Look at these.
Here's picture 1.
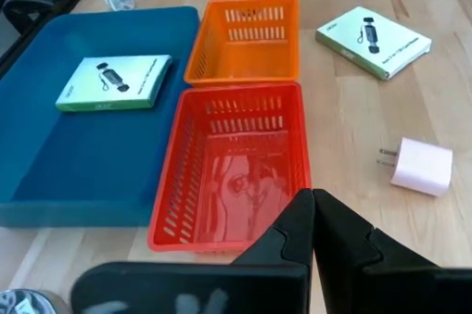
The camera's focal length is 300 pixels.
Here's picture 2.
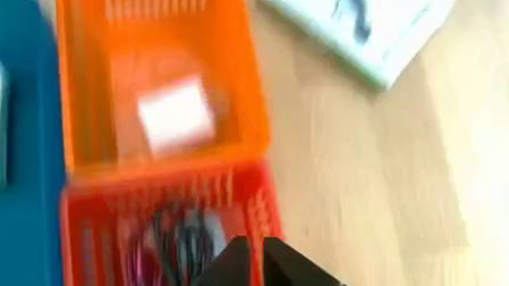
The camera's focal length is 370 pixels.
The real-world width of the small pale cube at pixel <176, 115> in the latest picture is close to 4.3 cm.
